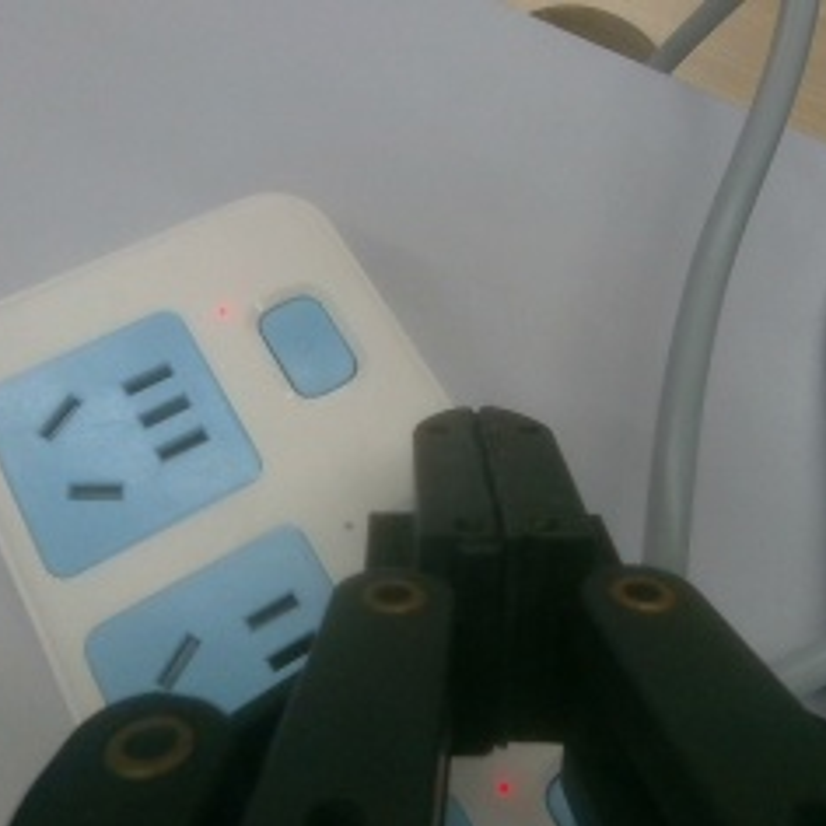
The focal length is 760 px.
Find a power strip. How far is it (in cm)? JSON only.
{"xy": [183, 393], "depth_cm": 12.0}
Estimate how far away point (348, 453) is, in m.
0.119
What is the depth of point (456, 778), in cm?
8.3
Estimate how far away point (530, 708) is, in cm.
8.0
